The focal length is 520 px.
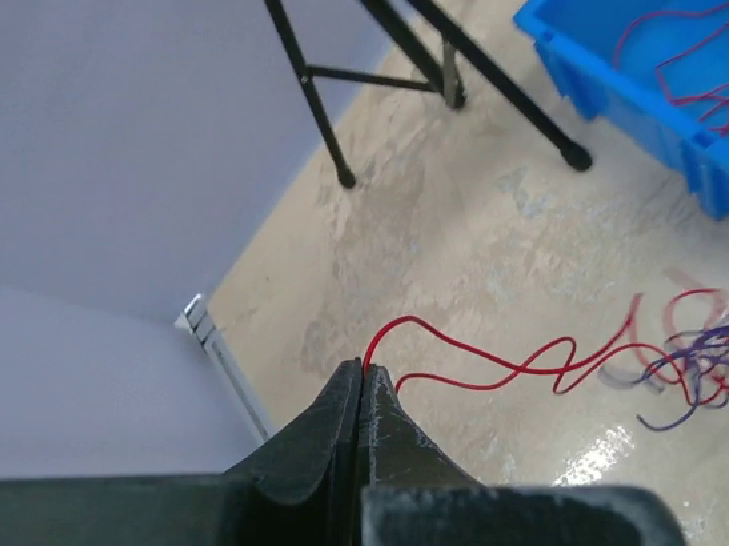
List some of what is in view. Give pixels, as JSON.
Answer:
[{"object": "thin red wire", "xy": [517, 368]}]

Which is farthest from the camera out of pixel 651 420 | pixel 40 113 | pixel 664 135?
pixel 40 113

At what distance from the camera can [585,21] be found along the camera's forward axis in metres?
0.395

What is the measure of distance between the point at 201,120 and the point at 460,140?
28.9cm

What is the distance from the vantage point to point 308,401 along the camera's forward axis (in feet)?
1.771

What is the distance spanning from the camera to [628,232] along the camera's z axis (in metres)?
0.395

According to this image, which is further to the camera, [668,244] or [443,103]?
[443,103]

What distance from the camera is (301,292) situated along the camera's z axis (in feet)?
1.934

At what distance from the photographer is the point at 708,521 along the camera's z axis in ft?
1.027

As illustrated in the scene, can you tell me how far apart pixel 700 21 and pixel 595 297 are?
9.28 inches

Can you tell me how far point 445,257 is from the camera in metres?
0.489

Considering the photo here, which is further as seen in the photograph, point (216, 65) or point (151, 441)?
point (216, 65)

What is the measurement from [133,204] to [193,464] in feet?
0.975

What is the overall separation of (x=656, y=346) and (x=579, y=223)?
11.7 centimetres

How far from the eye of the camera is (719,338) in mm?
338

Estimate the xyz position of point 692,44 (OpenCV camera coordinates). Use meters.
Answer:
(0.260, -0.181, 0.401)

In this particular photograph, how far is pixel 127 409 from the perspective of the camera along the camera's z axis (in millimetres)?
543

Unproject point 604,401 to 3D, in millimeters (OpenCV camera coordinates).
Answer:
(177, 95, 370)
